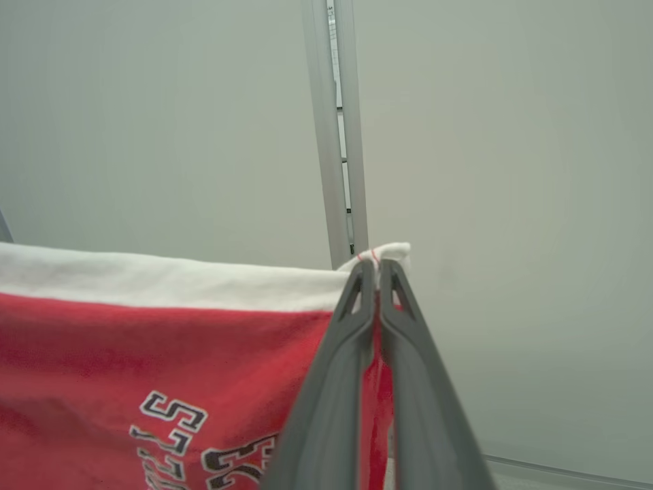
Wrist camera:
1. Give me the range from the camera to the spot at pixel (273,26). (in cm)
~43.9 cm.
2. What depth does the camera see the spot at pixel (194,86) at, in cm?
~51.5 cm.
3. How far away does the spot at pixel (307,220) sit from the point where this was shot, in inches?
~20.9 in.
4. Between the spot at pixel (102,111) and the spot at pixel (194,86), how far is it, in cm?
~19.6 cm.
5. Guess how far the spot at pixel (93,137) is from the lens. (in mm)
~623 mm.
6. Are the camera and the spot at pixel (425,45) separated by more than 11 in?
Yes.
